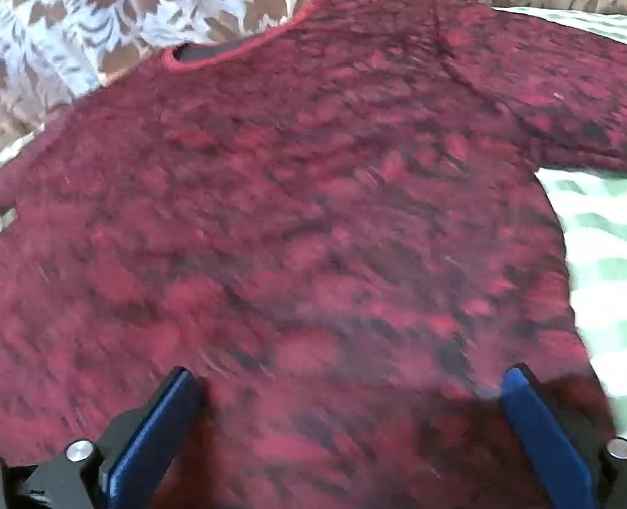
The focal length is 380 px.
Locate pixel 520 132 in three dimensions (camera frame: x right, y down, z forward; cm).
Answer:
(9.1, -5.6, 14.6)

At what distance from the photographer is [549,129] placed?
0.472 feet

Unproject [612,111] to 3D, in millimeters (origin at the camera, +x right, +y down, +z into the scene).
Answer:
(143, -72, 133)

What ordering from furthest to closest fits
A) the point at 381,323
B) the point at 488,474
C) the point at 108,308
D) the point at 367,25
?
the point at 367,25, the point at 108,308, the point at 381,323, the point at 488,474

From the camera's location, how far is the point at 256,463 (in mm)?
91

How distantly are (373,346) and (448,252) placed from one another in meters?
0.039

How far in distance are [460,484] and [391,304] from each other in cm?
5.5

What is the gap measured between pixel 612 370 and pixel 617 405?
1.1cm

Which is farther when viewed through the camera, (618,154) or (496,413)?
(618,154)

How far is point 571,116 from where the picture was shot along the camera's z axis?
14.2 centimetres

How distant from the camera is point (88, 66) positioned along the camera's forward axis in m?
0.393

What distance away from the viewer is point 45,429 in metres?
0.107

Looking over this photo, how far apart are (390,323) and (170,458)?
0.072 m

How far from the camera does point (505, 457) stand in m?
0.076

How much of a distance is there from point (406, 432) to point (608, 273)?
0.270 feet

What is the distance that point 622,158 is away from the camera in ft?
0.401

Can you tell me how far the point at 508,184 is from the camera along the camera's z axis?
12.6cm

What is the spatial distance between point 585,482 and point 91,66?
0.567m

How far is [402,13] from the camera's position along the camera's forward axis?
0.246 m

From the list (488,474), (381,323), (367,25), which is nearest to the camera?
(488,474)

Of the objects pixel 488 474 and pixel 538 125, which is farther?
pixel 538 125

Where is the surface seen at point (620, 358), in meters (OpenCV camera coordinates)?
(0.084, 0.029, 0.077)

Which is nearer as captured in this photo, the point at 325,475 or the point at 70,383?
the point at 325,475
